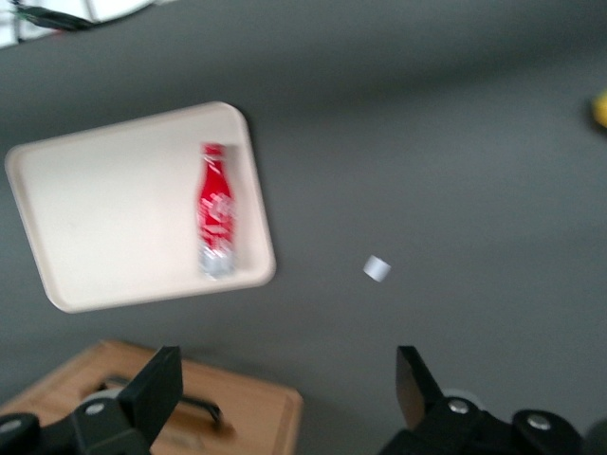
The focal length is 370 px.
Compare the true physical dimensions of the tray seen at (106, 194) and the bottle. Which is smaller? The bottle
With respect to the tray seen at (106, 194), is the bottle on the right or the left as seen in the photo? Right
